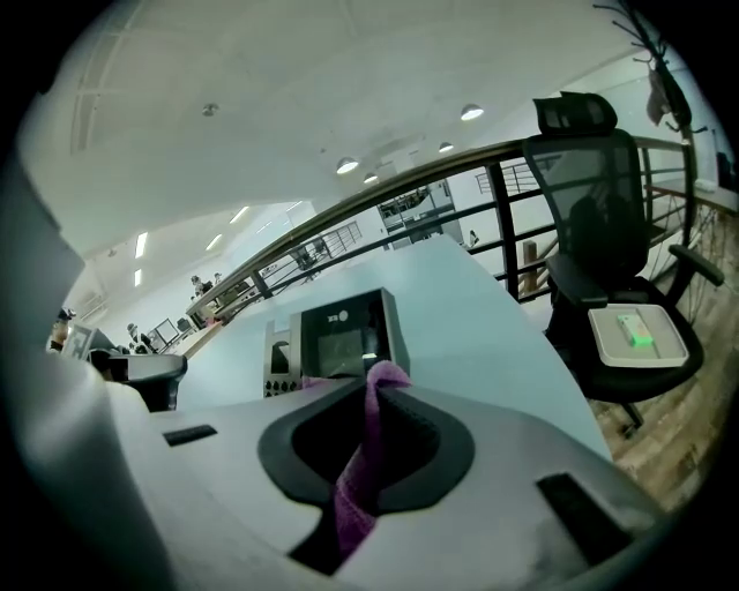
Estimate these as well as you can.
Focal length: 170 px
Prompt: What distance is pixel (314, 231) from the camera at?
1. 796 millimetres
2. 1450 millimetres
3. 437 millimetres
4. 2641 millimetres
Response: 1

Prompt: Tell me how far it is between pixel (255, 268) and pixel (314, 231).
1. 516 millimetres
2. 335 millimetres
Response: 1

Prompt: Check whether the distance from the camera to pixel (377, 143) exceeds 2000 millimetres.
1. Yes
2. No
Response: 1

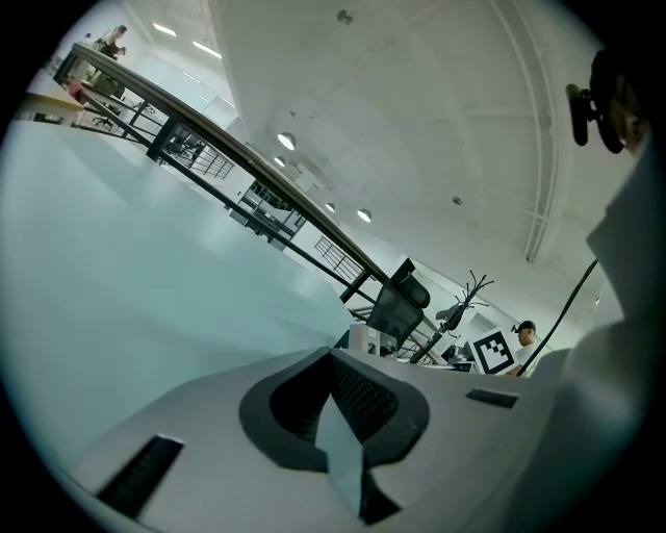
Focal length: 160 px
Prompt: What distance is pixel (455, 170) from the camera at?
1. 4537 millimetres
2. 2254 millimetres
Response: 2

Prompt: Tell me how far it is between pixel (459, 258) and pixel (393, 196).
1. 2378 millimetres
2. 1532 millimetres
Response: 1

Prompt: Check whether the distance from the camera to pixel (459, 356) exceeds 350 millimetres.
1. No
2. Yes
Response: 1

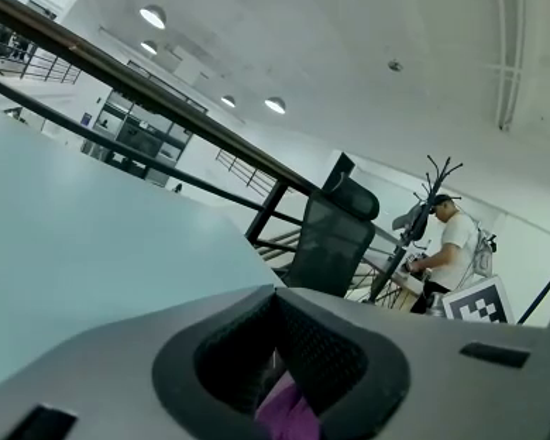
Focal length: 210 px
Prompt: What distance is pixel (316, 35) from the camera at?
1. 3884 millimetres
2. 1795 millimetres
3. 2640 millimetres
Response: 3

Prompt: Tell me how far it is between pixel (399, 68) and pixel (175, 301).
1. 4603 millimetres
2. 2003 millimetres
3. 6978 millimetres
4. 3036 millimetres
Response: 4

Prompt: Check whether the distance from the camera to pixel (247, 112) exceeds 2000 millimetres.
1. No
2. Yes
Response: 2

